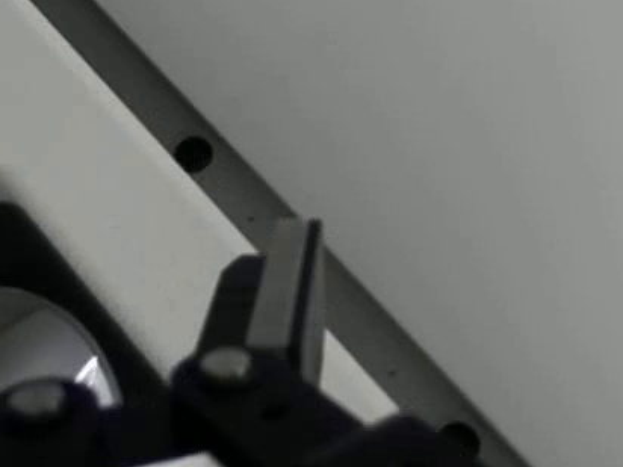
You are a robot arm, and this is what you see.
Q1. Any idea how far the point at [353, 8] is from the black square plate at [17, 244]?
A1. 7in.

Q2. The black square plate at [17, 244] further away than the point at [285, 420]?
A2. Yes.

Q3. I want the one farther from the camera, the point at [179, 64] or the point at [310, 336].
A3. The point at [179, 64].

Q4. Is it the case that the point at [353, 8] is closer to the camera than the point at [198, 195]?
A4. No.

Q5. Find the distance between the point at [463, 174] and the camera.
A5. 15in.

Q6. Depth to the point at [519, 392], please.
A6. 14in.

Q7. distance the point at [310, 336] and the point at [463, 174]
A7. 10in.

